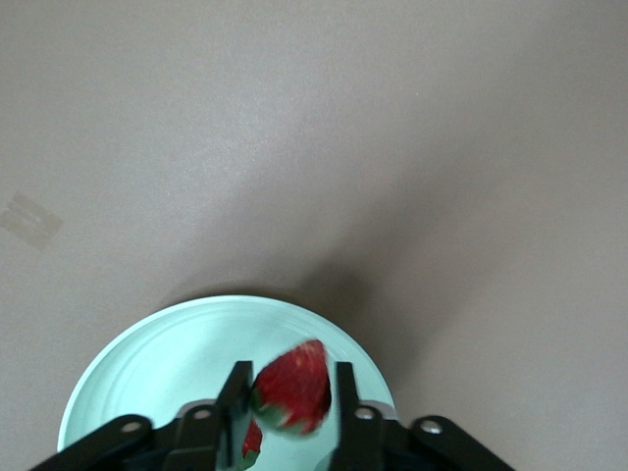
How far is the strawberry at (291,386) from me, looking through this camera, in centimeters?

around 13.7 cm

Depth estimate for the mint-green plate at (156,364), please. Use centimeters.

around 23.2 cm

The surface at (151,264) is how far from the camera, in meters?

around 0.230 m

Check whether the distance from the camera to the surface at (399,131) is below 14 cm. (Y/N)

N

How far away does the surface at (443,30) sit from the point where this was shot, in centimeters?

around 22.8 cm

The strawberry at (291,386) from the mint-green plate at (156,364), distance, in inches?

around 5.2 in

